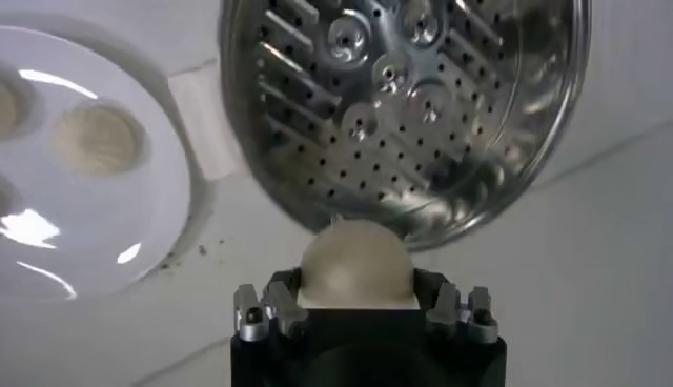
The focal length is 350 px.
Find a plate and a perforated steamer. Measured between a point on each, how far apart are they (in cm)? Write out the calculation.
Plate: pixel (63, 225), depth ≈ 43.5 cm
Perforated steamer: pixel (421, 96), depth ≈ 32.6 cm
Difference in the image plane ≈ 44.9 cm
Depth difference = 43.5 − 32.6 = 10.9 cm
Distance = √(difference in the image plane² + depth difference²) = √(44.9² + 10.9²) = 46.2 cm
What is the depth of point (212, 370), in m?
0.568
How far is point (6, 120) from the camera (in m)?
0.382
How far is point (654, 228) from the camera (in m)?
0.627
